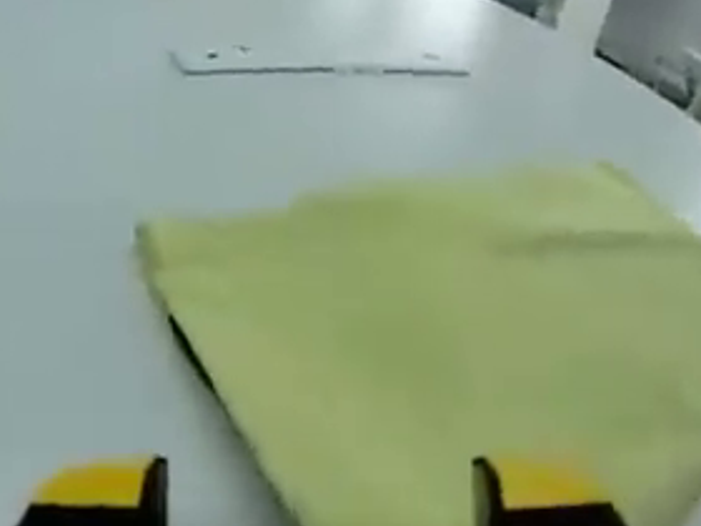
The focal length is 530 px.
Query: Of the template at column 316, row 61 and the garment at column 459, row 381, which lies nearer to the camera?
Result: the garment
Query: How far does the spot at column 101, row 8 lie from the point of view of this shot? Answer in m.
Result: 0.473 m
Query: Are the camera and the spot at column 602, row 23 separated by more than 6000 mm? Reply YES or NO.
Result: NO
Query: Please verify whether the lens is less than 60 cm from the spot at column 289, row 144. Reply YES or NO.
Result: YES
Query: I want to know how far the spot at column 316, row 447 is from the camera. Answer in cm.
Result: 16.4 cm
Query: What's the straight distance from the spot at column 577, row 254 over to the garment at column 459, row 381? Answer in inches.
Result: 5.2 in
